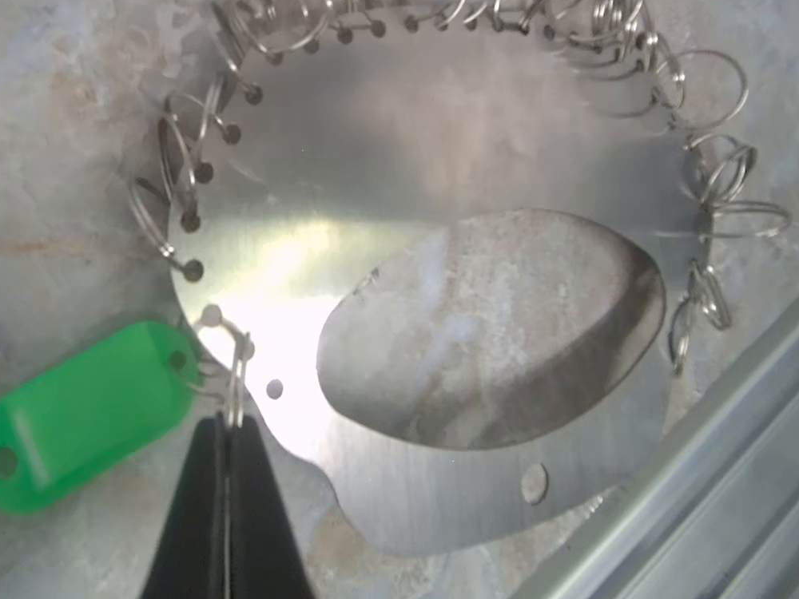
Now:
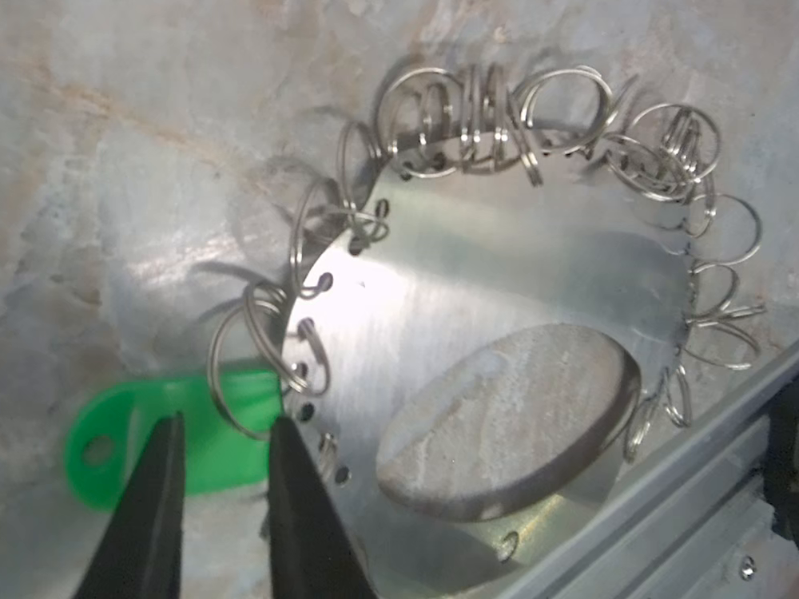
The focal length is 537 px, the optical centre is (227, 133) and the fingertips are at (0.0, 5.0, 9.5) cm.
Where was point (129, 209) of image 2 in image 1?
[16, 319]
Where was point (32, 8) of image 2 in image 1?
out of view
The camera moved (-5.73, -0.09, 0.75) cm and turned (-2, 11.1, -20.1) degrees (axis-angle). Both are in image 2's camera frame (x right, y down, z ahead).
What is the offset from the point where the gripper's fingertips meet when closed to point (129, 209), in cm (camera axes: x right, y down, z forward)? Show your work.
In image 1: (16, 319)
Lens distortion: small
Without the rotation = (16, 319) rotated by (2, -11.1, 20.1) degrees = (-167, 207)
Parallax in x = -167 - 129 = -296 px
Pixels from centre = -167 - 227 = -394 px
Depth = (focal length * move right - pixels from centre * move ahead) / parallax = (537 * (-5.73) - (-394) * 0.75) / (-296) = (-3077.01 - (-295.5)) / (-296) = -2781.51 / (-296) = 9.4 cm
Right of the camera = (x - centre x) * depth / focal length = (129 - 227) * 9.4 / 537 = -1.7 cm
Down from the camera = (y - centre y) * depth / focal length = (209 - 133) * 9.4 / 537 = 1.3 cm
From the fingertips = (right, down, depth) - fingertips = (-1.7, 1.3, 9.4) - (0.0, 5.0, 9.5) = (-1.7, -3.7, -0.1) cm
Between the fingers? no
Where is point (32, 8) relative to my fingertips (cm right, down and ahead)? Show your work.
In image 1: out of view, so can't triangulate
Estimated depth ≈ 8.5 cm
Right of the camera = (x - centre x) * depth / focal length = (32 - 227) * 8.5 / 537 = -3.1 cm
Down from the camera = (y - centre y) * depth / focal length = (8 - 133) * 8.5 / 537 = -2.0 cm
From the fingertips = (right, down, depth) - fingertips = (-3.1, -2.0, 8.5) - (0.0, 5.0, 9.5) = (-3.1, -7.0, -1.0) cm
Between the fingers? no
